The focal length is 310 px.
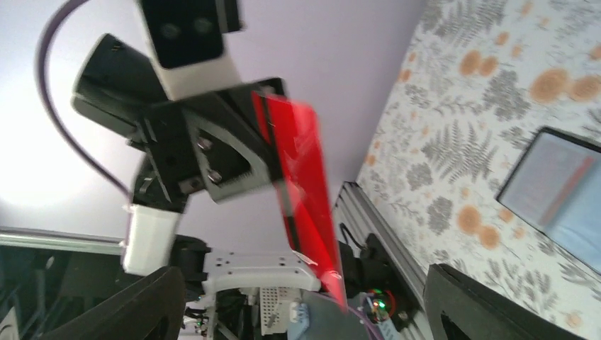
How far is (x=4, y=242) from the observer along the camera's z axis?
28.05 inches

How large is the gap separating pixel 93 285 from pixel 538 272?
3.389ft

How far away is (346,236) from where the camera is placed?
0.77 metres

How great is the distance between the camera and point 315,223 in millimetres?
120

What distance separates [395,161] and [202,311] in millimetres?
3575

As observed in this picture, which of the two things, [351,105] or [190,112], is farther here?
[351,105]

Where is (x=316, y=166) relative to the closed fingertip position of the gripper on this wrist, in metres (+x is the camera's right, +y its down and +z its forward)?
(0.003, -0.036, 0.007)

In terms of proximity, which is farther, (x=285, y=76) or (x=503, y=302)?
(x=285, y=76)

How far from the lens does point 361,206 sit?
0.73 meters

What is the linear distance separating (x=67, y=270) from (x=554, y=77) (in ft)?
3.72

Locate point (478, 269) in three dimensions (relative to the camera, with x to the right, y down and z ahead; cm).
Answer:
(23.8, 13.1, 40.8)

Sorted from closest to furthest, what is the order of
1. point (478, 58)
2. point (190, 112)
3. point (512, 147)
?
point (190, 112) → point (512, 147) → point (478, 58)

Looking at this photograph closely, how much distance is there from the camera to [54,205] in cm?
71.9

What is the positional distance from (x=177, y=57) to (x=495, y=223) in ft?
1.36

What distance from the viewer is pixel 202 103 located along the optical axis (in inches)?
6.64

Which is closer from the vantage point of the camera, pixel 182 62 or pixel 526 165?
pixel 182 62

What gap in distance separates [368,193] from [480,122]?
0.32m

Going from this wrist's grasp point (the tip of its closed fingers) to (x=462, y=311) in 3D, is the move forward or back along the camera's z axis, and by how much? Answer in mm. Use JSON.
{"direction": "back", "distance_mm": 18}

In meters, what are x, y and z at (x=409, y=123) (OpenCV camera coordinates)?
(0.218, -0.099, 0.611)

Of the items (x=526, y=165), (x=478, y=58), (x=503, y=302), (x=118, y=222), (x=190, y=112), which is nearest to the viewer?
(x=503, y=302)

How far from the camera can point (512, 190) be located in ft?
1.22

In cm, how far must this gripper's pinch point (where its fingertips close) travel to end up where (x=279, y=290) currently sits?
99.0

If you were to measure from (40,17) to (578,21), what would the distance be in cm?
82.3

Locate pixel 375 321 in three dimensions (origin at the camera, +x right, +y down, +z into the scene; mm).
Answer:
(137, 278, 567)

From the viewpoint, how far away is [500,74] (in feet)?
1.40

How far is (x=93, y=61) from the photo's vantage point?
218 millimetres

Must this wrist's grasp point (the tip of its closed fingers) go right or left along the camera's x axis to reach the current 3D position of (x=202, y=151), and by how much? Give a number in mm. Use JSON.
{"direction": "left", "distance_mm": 61}
